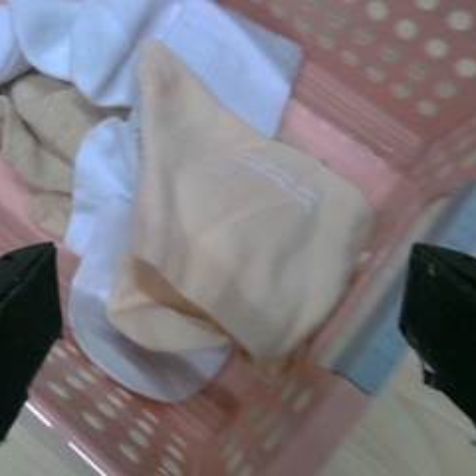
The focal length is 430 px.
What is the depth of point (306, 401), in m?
0.14
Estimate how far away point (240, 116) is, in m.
0.21
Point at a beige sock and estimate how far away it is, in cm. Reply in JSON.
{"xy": [250, 227], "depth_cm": 18.0}
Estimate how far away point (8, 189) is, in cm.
22.2
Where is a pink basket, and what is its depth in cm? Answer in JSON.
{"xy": [435, 84], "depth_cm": 19.4}
